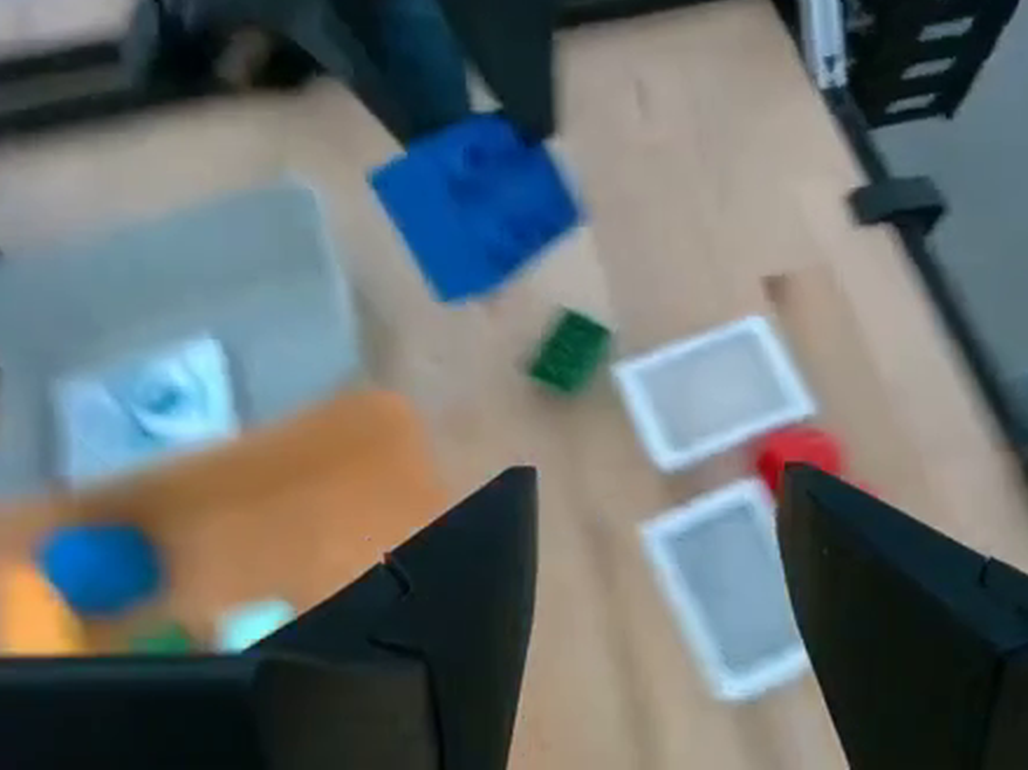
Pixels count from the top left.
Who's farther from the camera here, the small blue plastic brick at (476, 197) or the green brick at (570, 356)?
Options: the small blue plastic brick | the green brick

the green brick

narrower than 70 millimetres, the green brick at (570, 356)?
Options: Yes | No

Yes

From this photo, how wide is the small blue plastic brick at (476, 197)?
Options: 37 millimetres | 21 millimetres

37 millimetres

